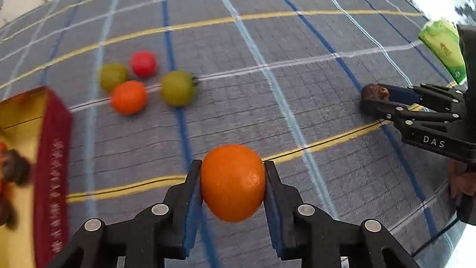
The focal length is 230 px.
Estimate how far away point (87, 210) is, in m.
0.157
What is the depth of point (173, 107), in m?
0.224
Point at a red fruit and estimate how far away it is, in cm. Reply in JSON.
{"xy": [143, 65], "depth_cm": 23.3}
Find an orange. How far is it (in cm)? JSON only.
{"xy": [233, 173], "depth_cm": 9.2}
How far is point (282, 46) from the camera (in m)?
0.284
